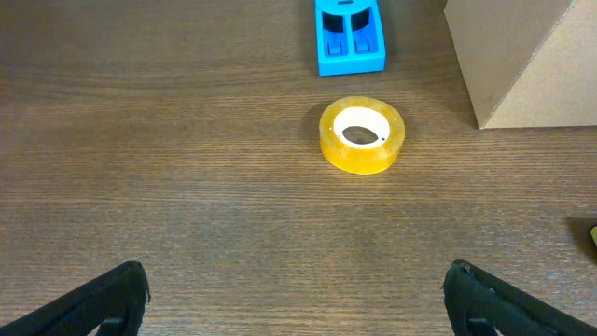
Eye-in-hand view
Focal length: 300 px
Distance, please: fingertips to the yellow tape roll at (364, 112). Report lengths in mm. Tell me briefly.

145 mm from the fingertips.

